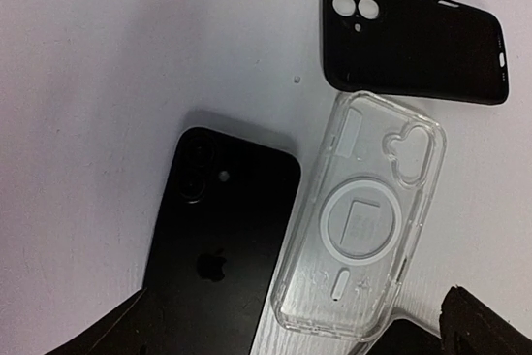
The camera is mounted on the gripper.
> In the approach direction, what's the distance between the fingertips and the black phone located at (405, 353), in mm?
51 millimeters
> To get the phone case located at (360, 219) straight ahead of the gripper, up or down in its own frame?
Down
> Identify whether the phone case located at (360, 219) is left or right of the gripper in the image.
Right
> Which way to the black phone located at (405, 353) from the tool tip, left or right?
Right
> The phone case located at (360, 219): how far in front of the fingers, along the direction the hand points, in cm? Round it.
10 centimeters
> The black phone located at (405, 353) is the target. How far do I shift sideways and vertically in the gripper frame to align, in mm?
74 millimeters to the right and 129 millimeters down
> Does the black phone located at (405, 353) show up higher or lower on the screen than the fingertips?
Lower
